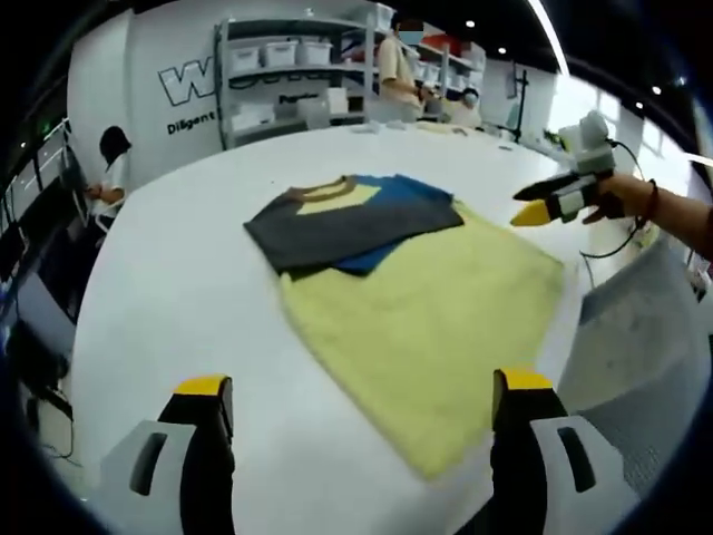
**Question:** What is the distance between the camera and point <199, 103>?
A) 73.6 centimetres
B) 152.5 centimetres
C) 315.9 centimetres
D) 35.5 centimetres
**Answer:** B)

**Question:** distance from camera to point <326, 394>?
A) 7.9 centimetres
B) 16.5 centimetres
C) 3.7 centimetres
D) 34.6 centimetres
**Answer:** B)

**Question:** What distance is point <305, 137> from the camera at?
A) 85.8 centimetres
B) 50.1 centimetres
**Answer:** A)

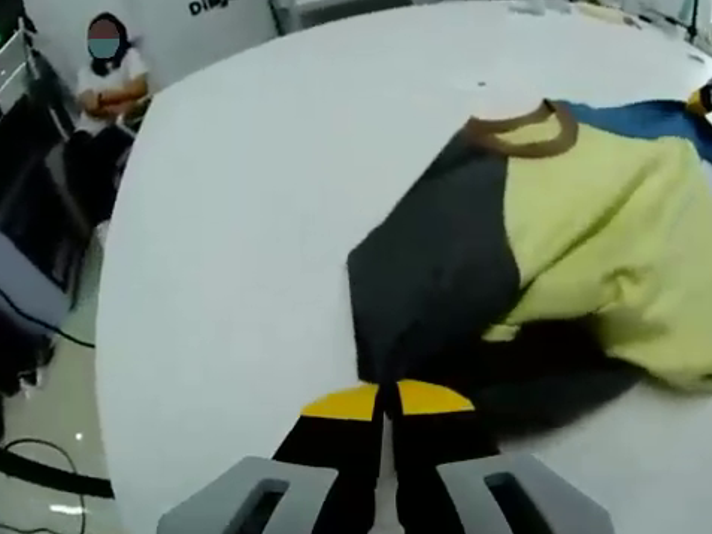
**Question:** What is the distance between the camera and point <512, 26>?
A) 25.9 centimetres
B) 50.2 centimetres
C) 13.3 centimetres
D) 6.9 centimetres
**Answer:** B)

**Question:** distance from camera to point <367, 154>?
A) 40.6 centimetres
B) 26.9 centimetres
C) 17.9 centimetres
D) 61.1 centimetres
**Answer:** B)

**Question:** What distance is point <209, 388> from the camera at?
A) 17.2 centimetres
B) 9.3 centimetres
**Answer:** A)

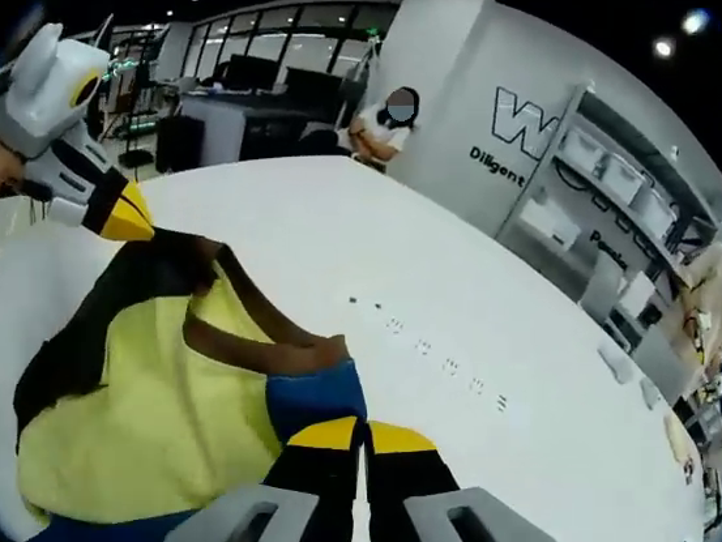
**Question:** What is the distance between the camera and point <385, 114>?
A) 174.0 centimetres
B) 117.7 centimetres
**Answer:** A)

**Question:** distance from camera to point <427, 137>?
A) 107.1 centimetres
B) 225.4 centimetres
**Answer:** B)

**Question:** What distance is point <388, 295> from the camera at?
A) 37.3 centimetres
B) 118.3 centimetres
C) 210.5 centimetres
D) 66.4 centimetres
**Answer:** A)

